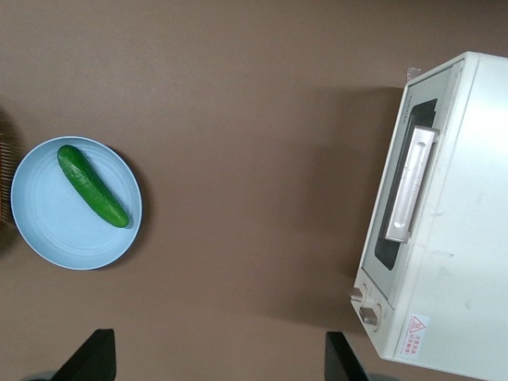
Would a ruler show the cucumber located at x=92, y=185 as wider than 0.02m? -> yes
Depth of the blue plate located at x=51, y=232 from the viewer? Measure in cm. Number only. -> 62.2
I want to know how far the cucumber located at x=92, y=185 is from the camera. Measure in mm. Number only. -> 573
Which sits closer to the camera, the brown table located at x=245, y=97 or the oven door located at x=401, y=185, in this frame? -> oven door
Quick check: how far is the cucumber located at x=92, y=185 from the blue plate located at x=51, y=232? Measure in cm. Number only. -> 13.2
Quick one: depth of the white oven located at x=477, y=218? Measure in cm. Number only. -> 38.8
